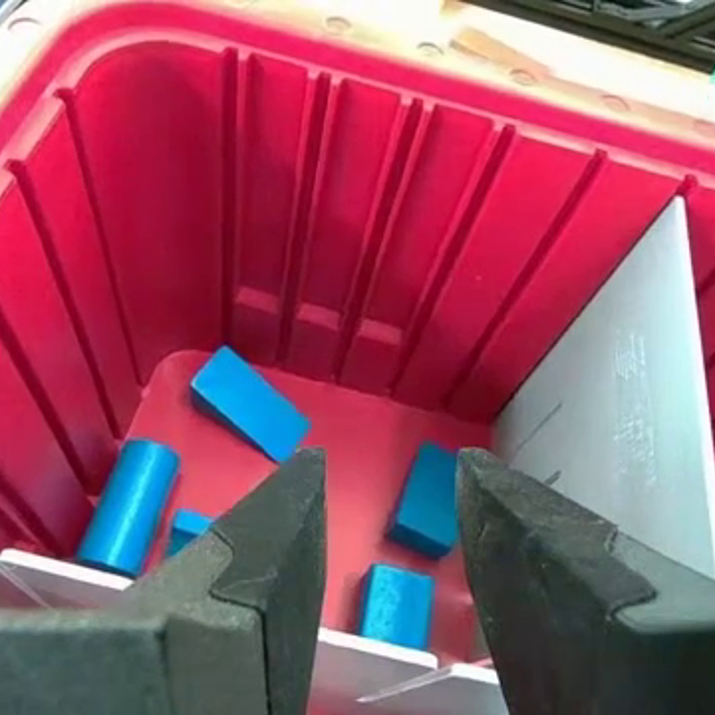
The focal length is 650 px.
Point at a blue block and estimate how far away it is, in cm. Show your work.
Location: (233, 394)
Opposite edges: (232, 428), (269, 384)
Apparent size = sqrt((269 - 232)^2 + (428 - 384)^2) = 57 px
True size ≈ 3.2 cm
Distance from the camera = focal length * true size / apparent size = 650 * 3.2 / 57 = 36.5 cm
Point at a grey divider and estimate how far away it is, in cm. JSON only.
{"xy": [602, 426], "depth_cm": 23.3}
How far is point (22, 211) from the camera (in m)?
0.188
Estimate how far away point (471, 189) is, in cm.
23.9
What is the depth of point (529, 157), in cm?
22.3
